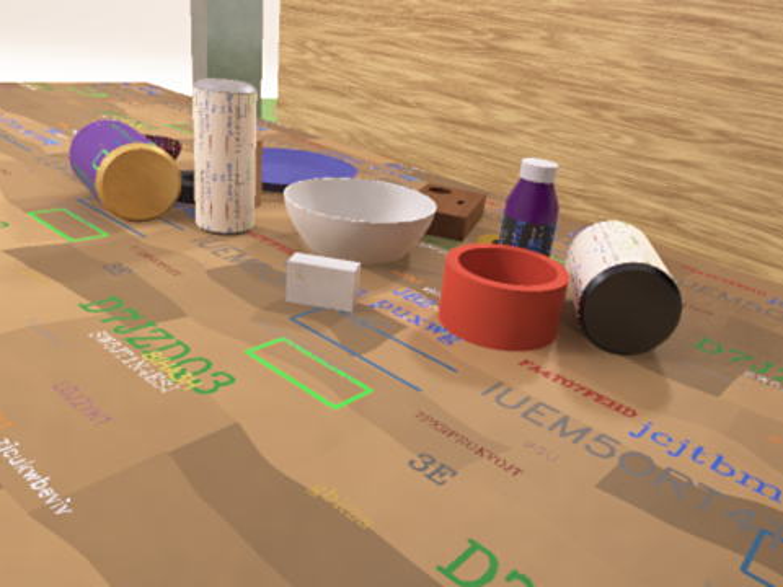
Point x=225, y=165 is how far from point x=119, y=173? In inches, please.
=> ~3.7 inches
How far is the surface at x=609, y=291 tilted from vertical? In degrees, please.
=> ~0 degrees
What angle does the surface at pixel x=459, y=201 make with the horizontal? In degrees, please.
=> ~0 degrees
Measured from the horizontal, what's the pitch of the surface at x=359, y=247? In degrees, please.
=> ~61 degrees
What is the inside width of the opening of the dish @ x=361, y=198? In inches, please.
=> ~5.4 inches
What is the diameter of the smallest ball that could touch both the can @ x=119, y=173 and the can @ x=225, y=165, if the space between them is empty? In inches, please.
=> ~0.7 inches
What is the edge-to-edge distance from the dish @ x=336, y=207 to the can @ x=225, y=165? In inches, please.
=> ~1.2 inches
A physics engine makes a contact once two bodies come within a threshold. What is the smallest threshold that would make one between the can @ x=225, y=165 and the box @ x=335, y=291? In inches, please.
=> ~5.2 inches
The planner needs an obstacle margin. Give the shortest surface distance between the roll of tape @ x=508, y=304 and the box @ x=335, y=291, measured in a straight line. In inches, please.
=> ~2.5 inches
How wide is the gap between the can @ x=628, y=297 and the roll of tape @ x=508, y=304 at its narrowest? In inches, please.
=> ~0.3 inches
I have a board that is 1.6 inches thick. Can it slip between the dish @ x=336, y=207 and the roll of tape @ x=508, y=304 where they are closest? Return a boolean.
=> true
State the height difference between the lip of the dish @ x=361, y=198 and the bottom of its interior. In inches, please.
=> ~1.7 inches
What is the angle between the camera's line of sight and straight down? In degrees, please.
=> ~66 degrees
